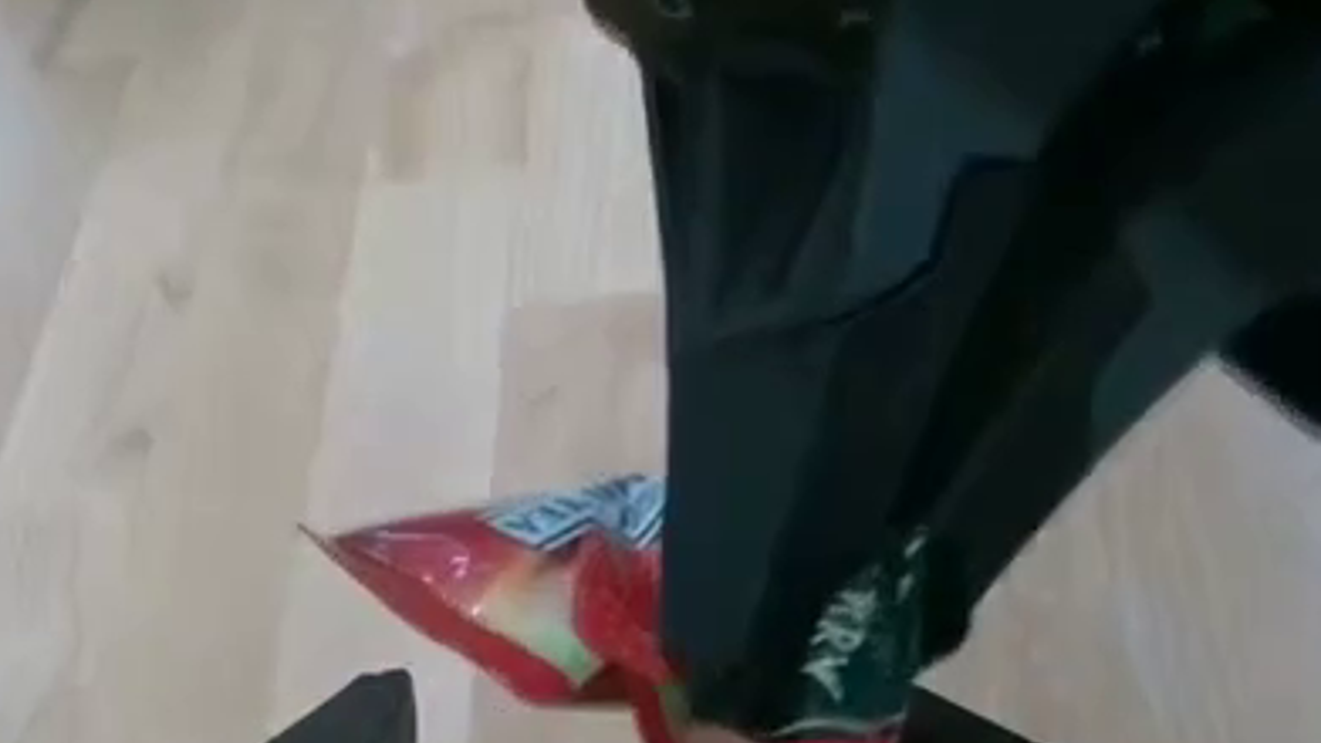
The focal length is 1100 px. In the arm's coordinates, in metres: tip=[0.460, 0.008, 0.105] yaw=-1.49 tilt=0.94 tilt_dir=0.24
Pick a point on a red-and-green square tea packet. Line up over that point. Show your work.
Red-and-green square tea packet: pixel (579, 612)
Spot straight below the gripper: (606, 691)
Error right in the picture ≈ -0.001 m
Error up in the picture ≈ 0.004 m
Picture right, in the arm's axes = (cos(yaw), sin(yaw)) = (cos(-1.49), sin(-1.49)) = (0.081, -0.997)
Picture up, in the arm's axes = (-sin(yaw), cos(yaw)) = (0.997, 0.081)
Move = error right · picture right + error up · picture up = -0.001 · (0.081, -0.997) + 0.004 · (0.997, 0.081) = (0.004, 0.001) m
Goal = tip + move = (0.460, 0.008) + (0.004, 0.001) = (0.464, 0.009) m
Distance to move = √(0.004² + 0.001²) = 0.004 m
Lined up before the move (within 0.02 m)? 0.004 < 0.02, so yes
